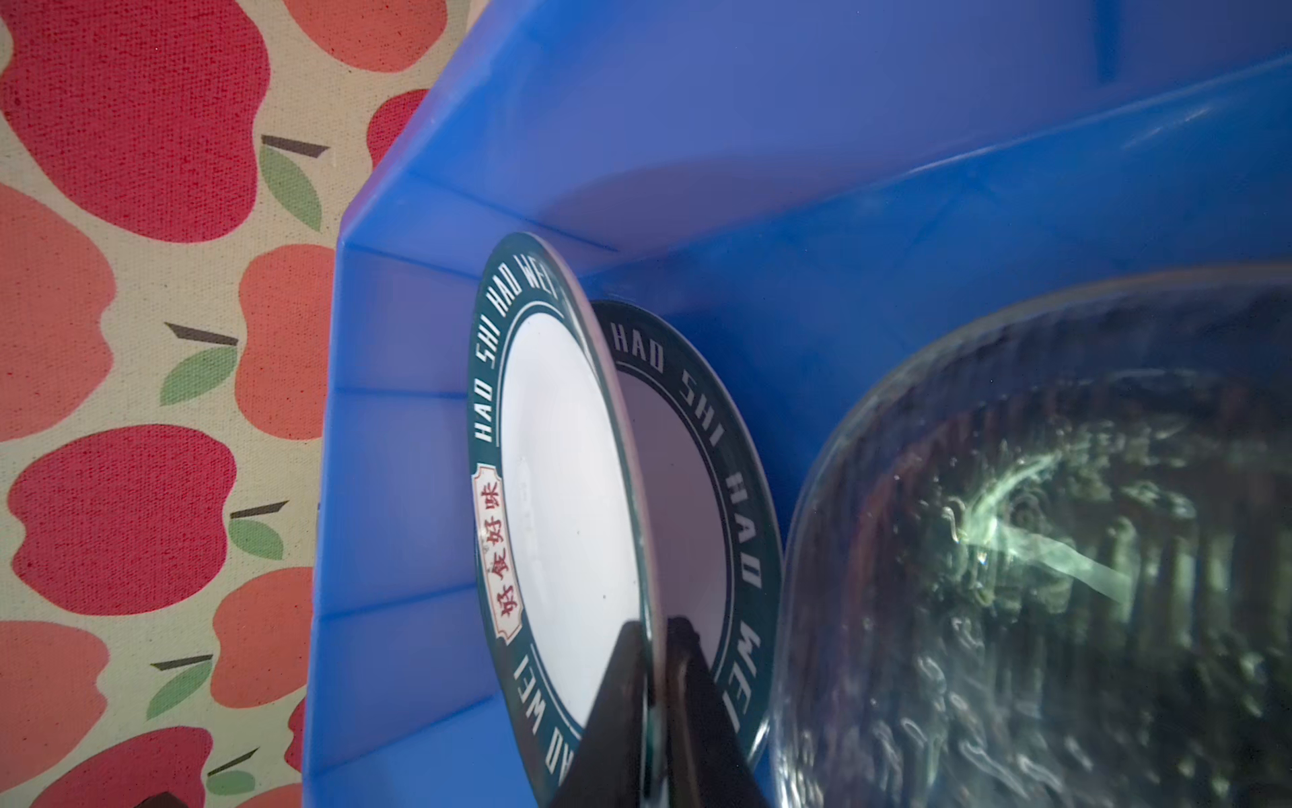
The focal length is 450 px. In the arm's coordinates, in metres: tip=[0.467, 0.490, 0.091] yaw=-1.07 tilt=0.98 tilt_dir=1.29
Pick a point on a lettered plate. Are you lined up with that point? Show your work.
Lettered plate: at (599, 570)
Where the gripper would land if lowered vertically: (769, 596)
Gap right in the picture ≈ -0.042 m
Gap up in the picture ≈ 0.005 m
Picture right, in the arm's axes = (cos(yaw), sin(yaw)) = (cos(-1.07), sin(-1.07)) = (0.480, -0.877)
Picture up, in the arm's axes = (-sin(yaw), cos(yaw)) = (0.877, 0.480)
Move = gap right × picture right + gap up × picture up = -0.042 × (0.480, -0.877) + 0.005 × (0.877, 0.480) = (-0.016, 0.039) m
New position = tip + move = (0.467, 0.490) + (-0.016, 0.039) = (0.451, 0.529) m
Length of the move = √((-0.016)² + 0.039²) = 0.042 m
Lined up (within 0.02 m)? 0.042 ≥ 0.02, so no
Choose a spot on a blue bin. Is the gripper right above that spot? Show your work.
Blue bin: at (823, 178)
Where the gripper would land if lowered vertically: (769, 596)
Gap right in the picture ≈ 0.025 m
Gap up in the picture ≈ 0.105 m
Picture right, in the arm's axes = (cos(yaw), sin(yaw)) = (cos(-1.07), sin(-1.07)) = (0.480, -0.877)
Picture up, in the arm's axes = (-sin(yaw), cos(yaw)) = (0.877, 0.480)
Move = gap right × picture right + gap up × picture up = 0.025 × (0.480, -0.877) + 0.105 × (0.877, 0.480) = (0.104, 0.028) m
New position = tip + move = (0.467, 0.490) + (0.104, 0.028) = (0.571, 0.518) m
Length of the move = √(0.104² + 0.028²) = 0.108 m
Lined up (within 0.02 m)? 0.108 ≥ 0.02, so no
